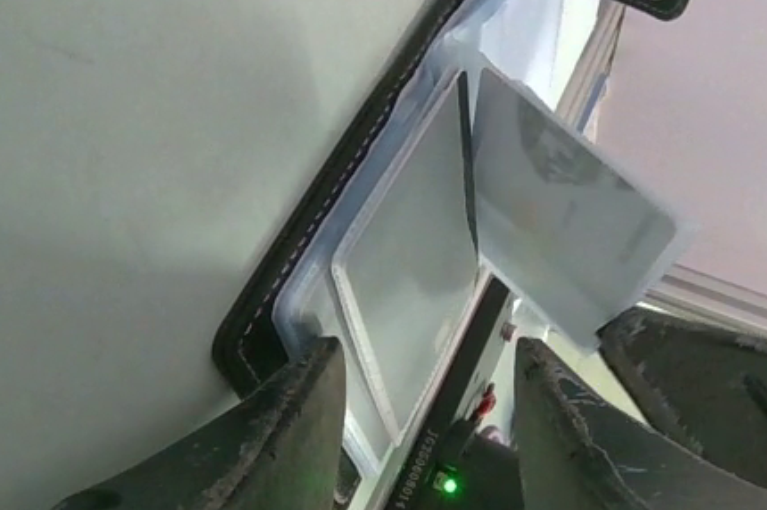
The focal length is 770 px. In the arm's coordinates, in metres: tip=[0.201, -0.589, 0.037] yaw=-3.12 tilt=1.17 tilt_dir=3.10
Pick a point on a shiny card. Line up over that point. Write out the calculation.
Shiny card: pixel (405, 259)
Going straight down, the gripper lands at: (349, 326)
Gap right in the picture ~ 0.026 m
Gap up in the picture ~ -0.010 m, after correcting for the viewing angle (in raw pixels, the point is above the landing spot)
Picture right, in the arm's axes = (cos(yaw), sin(yaw)) = (cos(-3.12), sin(-3.12)) = (-1.000, -0.022)
Picture up, in the arm's axes = (-sin(yaw), cos(yaw)) = (0.022, -1.000)
Move = gap right * picture right + gap up * picture up = 0.026 * (-1.000, -0.022) + (-0.010) * (0.022, -1.000) = (-0.026, 0.009) m
Goal = tip + move = (0.201, -0.589) + (-0.026, 0.009) = (0.175, -0.580) m
Distance to move = sqrt((-0.026)**2 + 0.009**2) = 0.028 m
Already lined up (within 0.02 m)? 0.028 >= 0.02, so no
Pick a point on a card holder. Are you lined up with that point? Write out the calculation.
Card holder: pixel (359, 188)
Going straight down, the gripper lands at: (349, 326)
Gap right in the picture ~ 0.016 m
Gap up in the picture ~ 0.023 m
Picture right, in the arm's axes = (cos(yaw), sin(yaw)) = (cos(-3.12), sin(-3.12)) = (-1.000, -0.022)
Picture up, in the arm's axes = (-sin(yaw), cos(yaw)) = (0.022, -1.000)
Move = gap right * picture right + gap up * picture up = 0.016 * (-1.000, -0.022) + 0.023 * (0.022, -1.000) = (-0.015, -0.023) m
Goal = tip + move = (0.201, -0.589) + (-0.015, -0.023) = (0.186, -0.612) m
Distance to move = sqrt((-0.015)**2 + (-0.023)**2) = 0.027 m
Lined up (within 0.02 m)? 0.027 >= 0.02, so no
